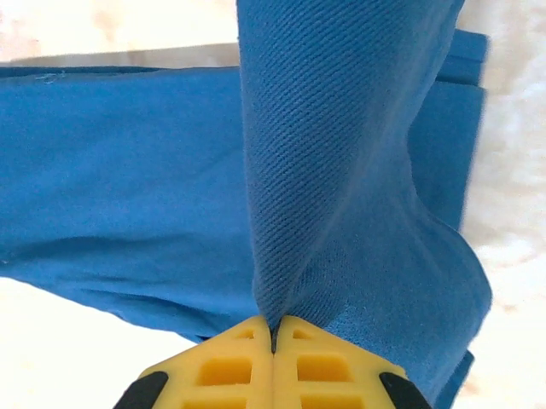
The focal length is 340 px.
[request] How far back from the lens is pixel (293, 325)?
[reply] 8.3 cm
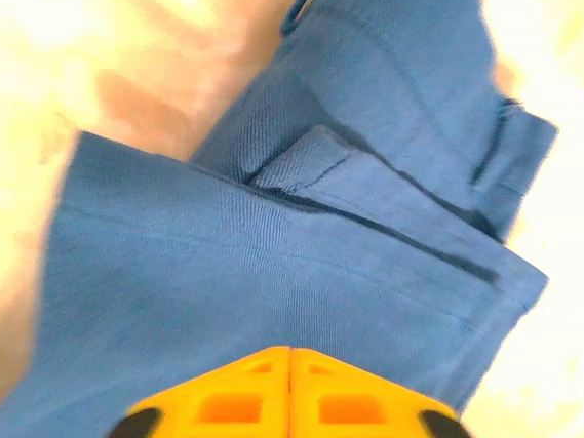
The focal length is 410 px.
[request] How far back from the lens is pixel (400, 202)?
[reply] 18.5 cm
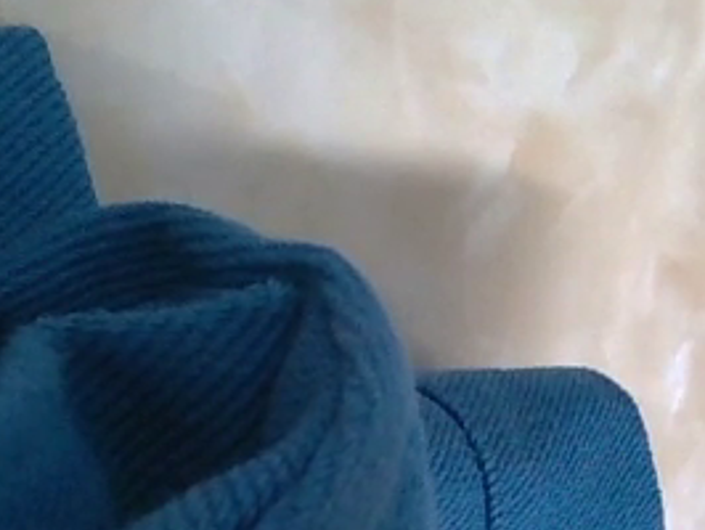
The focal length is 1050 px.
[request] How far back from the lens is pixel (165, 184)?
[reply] 13.9 cm
